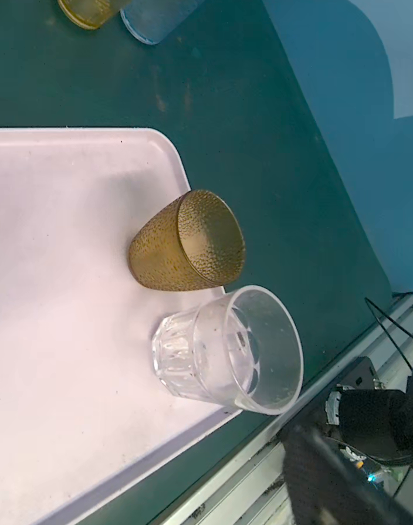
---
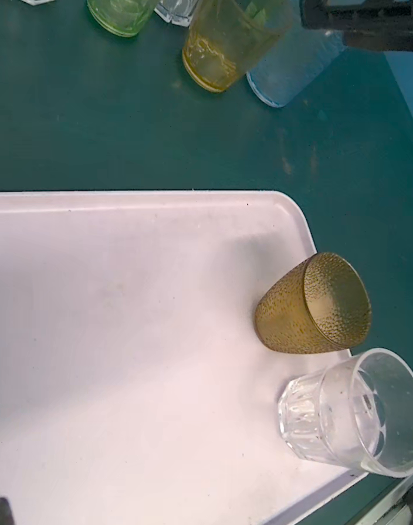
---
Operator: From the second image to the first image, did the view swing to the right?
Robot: yes
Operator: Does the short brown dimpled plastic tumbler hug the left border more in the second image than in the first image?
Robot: no
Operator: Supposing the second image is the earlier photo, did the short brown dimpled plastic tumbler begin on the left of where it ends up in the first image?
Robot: no
